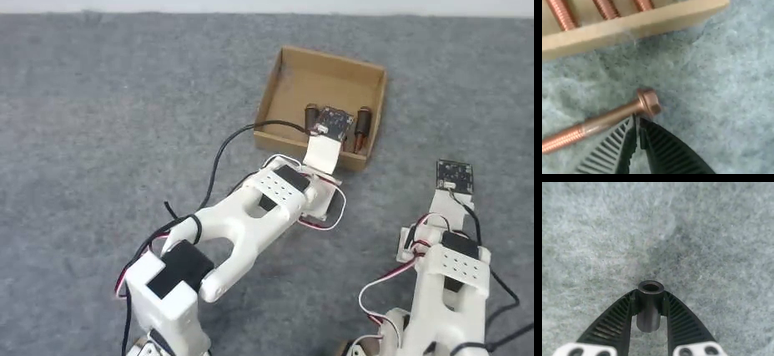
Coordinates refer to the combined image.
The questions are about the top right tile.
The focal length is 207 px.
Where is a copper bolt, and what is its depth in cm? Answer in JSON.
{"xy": [599, 124], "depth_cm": 12.0}
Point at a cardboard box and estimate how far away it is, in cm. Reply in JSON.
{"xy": [627, 28], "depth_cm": 9.1}
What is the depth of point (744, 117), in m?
0.134
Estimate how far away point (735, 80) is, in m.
0.131
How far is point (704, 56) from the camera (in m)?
0.128
